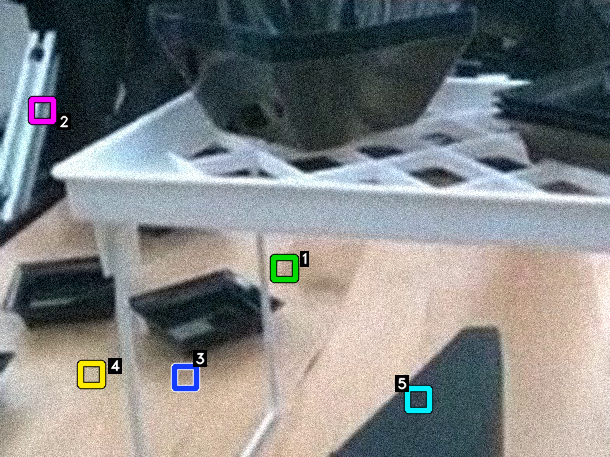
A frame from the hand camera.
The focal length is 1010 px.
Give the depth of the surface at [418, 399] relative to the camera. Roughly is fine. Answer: approximately 9 centimetres
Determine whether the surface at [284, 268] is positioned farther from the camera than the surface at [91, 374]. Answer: yes
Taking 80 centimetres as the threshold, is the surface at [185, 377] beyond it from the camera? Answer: no
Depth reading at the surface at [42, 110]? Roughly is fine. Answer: approximately 67 centimetres
